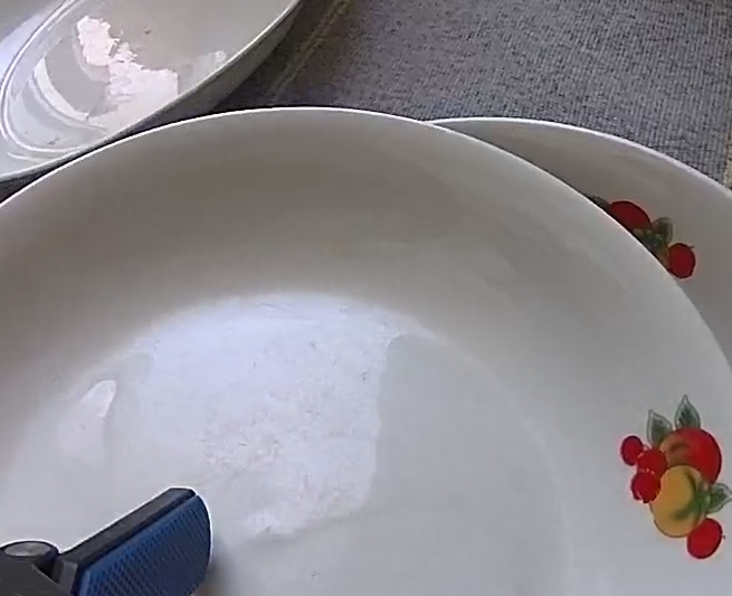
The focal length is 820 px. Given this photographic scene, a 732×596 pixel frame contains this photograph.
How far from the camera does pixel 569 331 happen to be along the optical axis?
0.14m

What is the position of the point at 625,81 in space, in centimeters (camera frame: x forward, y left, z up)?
(22.8, -7.4, 6.4)

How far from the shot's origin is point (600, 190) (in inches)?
6.75

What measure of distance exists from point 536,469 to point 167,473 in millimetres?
73

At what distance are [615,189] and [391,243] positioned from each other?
0.05 m

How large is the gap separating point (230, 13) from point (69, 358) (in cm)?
16.3

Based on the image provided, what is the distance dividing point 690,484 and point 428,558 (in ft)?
0.16

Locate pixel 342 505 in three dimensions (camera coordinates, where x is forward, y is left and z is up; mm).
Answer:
(152, 5, -39)

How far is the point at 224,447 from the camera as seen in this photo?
162 mm

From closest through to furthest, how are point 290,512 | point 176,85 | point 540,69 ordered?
point 290,512 → point 540,69 → point 176,85

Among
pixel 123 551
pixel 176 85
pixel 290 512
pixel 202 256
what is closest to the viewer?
pixel 123 551

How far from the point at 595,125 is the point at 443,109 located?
0.05 metres

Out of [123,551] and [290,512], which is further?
[290,512]

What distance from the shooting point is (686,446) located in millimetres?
123

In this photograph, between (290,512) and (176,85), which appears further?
(176,85)

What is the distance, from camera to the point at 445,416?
6.07 inches

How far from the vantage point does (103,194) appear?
16.8 cm

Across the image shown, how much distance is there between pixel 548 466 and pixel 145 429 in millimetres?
81

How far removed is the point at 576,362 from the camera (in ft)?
0.47

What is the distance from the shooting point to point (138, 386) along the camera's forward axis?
17.1 centimetres

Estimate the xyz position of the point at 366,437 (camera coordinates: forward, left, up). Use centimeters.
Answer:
(15.7, 0.0, -2.6)

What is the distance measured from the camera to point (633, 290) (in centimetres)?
13.5
